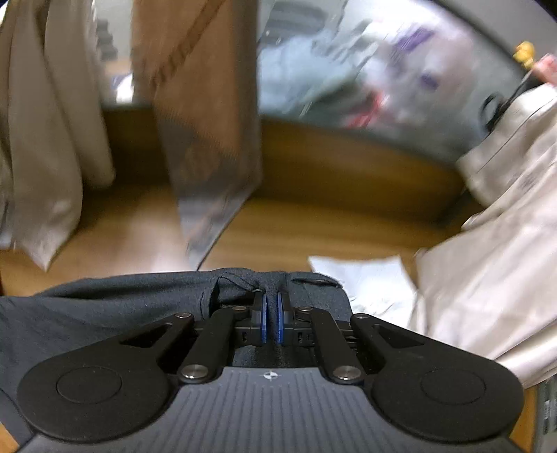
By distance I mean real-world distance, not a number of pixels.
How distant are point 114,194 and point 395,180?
391 mm

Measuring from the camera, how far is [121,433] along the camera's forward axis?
0.108 ft

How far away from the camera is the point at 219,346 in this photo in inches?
2.74

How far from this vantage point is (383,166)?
1.018 ft

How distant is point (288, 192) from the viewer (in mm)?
362

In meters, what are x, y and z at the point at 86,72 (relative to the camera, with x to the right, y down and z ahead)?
(-0.210, -0.187, 0.199)

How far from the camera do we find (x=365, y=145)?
29.3cm

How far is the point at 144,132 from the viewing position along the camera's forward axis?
0.294 meters

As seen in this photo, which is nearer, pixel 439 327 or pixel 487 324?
pixel 487 324

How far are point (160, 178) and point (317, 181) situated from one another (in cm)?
22.1

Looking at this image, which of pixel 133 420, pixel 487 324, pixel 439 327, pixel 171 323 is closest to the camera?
pixel 133 420

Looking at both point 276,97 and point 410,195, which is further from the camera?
point 410,195

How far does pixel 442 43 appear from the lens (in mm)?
170

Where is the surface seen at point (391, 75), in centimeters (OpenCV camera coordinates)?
(13.1, -17.4, 22.3)

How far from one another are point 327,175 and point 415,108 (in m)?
0.147

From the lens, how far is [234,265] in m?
0.292

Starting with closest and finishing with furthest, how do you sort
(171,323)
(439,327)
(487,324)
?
(171,323) → (487,324) → (439,327)

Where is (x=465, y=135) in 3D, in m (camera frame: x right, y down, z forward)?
(0.249, -0.129, 0.248)

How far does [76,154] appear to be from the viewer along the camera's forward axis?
0.252m

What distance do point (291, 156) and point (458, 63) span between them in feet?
0.788

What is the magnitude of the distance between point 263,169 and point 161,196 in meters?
0.141

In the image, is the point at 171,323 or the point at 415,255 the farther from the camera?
the point at 415,255

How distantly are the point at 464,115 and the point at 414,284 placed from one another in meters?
0.228
